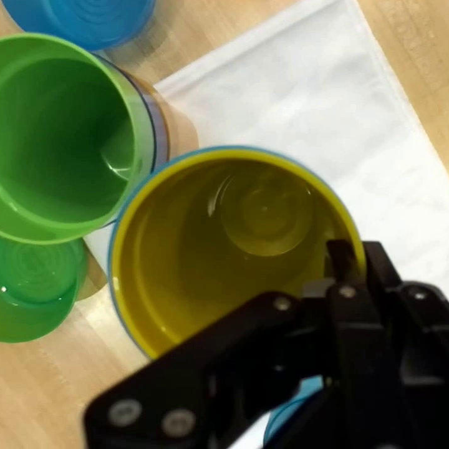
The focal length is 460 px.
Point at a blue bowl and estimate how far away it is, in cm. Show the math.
Location: (99, 24)
Edges: (18, 25), (145, 25)
Apparent size = 145 - 18 = 127 px
Physical size ~ 10.3 cm
Distance = focal length * physical size / apparent size = 460 * 10.3 / 127 = 37.3 cm
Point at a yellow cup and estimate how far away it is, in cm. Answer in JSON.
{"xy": [232, 216], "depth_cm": 25.4}
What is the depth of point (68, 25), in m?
0.387
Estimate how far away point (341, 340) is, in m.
0.098
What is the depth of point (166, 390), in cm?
8.8
